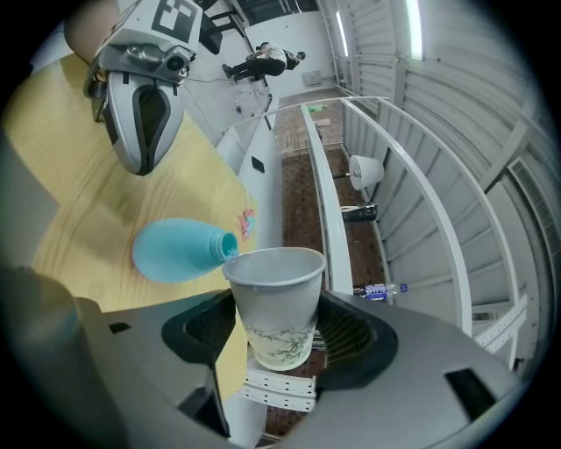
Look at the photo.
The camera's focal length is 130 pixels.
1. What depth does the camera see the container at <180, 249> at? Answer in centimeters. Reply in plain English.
The depth of the container at <180, 249> is 10.0 centimetres.
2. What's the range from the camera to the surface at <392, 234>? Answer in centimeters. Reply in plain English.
The surface at <392, 234> appears at a camera distance of 69.4 centimetres.
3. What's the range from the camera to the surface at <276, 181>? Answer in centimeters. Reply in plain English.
Seen from the camera, the surface at <276, 181> lies at a depth of 120.2 centimetres.
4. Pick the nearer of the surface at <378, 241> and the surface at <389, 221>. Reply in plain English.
Comparing the surface at <378, 241> and the surface at <389, 221>, the smaller distance from the camera belongs to the surface at <389, 221>.
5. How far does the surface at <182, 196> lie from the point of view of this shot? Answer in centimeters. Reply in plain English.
The depth at the surface at <182, 196> is 20.5 centimetres.
